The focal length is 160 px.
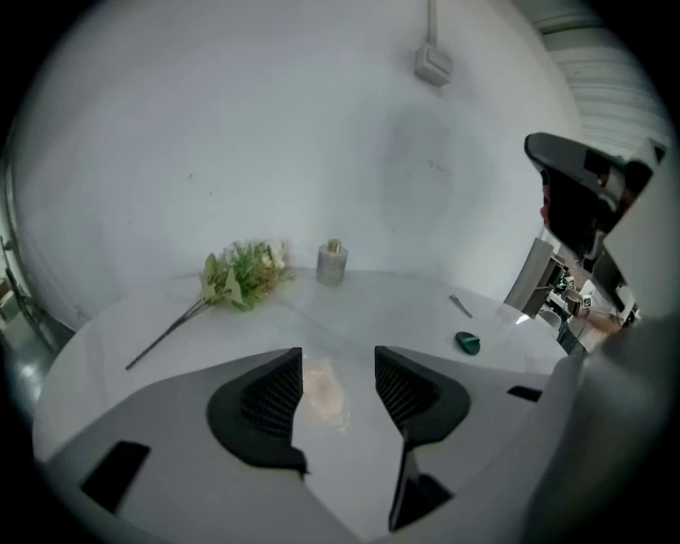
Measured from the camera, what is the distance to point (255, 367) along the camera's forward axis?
61 mm

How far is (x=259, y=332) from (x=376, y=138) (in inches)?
17.21

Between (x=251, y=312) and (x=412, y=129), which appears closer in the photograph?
(x=251, y=312)

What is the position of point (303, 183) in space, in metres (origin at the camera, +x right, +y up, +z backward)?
(-0.077, 0.187, -0.311)

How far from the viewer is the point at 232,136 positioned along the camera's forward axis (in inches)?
9.07

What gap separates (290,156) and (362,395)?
0.420 meters

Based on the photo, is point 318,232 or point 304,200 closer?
point 304,200

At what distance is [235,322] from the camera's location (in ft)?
0.734

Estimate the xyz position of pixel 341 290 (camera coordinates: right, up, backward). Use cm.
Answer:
(0.4, -4.3, -34.8)

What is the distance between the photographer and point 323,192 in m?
0.329

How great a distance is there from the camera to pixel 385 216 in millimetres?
379

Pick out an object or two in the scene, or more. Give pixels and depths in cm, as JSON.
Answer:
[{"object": "thin stick", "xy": [458, 305], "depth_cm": 35.9}]

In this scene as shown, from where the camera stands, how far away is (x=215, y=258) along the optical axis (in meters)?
0.223

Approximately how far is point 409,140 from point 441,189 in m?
0.158

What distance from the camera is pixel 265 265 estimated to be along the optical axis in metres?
0.271

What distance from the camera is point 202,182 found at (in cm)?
25.9

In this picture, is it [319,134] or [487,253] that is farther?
[487,253]

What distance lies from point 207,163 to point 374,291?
1.543 ft
